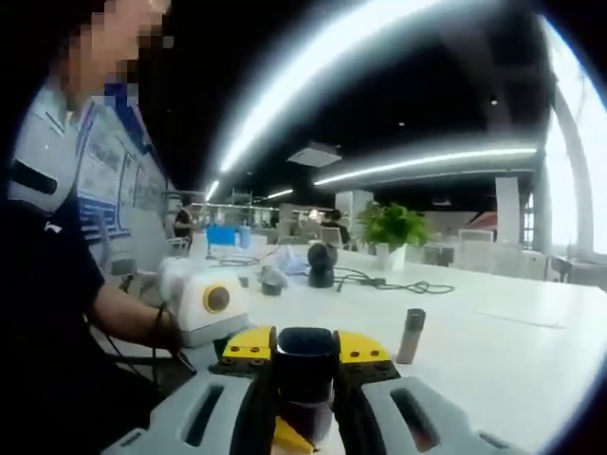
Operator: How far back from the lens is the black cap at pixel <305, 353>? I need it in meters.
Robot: 0.078 meters.
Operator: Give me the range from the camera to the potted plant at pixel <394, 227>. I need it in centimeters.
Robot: Close to 81.0 centimeters.
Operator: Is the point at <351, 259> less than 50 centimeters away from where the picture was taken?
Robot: No
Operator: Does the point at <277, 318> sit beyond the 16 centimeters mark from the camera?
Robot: Yes
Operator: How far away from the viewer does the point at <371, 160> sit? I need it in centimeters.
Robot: It's about 414.6 centimeters away.
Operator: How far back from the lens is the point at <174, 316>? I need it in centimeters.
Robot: I'd estimate 12.8 centimeters.
